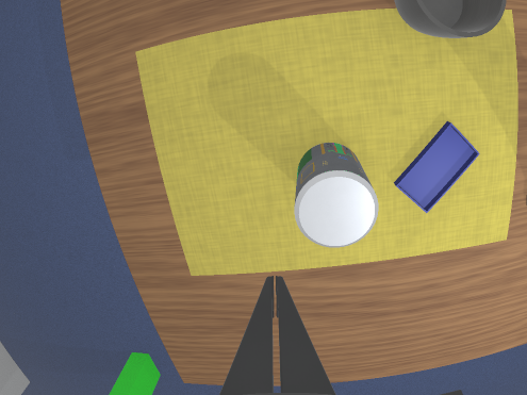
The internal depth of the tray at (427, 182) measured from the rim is 1.0 cm.
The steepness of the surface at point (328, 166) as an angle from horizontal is 89°.
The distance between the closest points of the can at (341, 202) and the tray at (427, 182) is 4.2 cm.
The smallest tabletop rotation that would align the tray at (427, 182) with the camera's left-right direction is 54°.
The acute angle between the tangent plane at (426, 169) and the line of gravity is 90°.
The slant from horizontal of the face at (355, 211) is 0°.
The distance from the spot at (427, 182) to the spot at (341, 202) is 16.2 cm.
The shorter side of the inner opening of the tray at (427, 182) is 5.3 cm.
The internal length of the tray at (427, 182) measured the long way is 9.5 cm.
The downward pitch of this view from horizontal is 66°.
